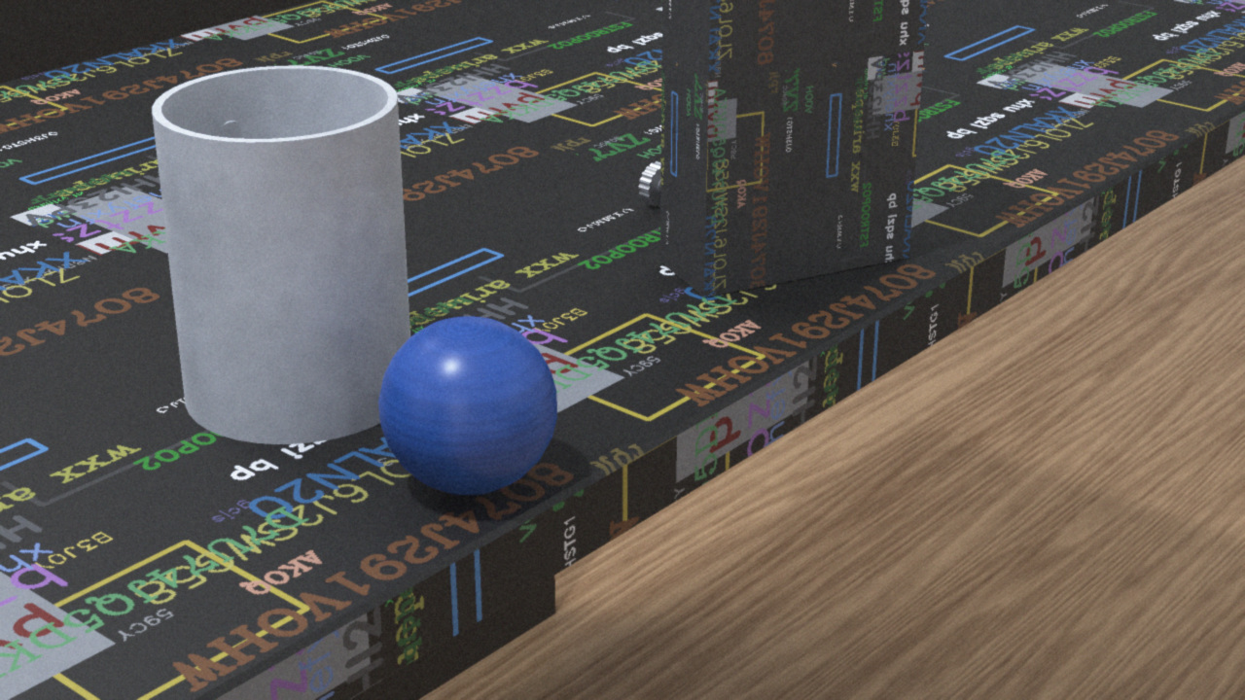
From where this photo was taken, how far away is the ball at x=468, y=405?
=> ~570 millimetres
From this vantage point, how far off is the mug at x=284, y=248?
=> ~604 millimetres
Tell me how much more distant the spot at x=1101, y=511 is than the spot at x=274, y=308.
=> ~1420 millimetres
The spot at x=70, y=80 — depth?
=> ~998 millimetres
